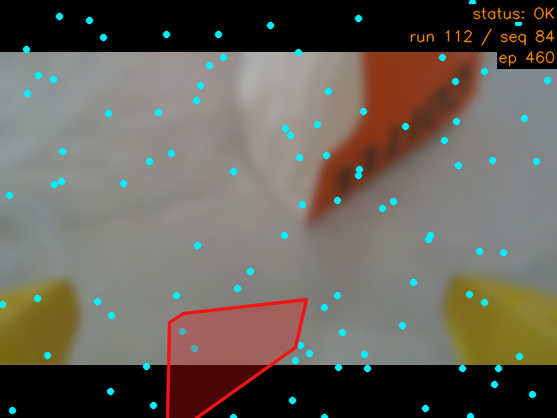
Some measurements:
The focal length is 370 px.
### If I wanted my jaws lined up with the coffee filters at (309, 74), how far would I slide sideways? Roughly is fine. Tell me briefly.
Looks like 21mm to the right.

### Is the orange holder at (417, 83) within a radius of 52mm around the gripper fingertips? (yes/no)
No.

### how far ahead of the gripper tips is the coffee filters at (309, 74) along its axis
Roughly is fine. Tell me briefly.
Something like 81mm.

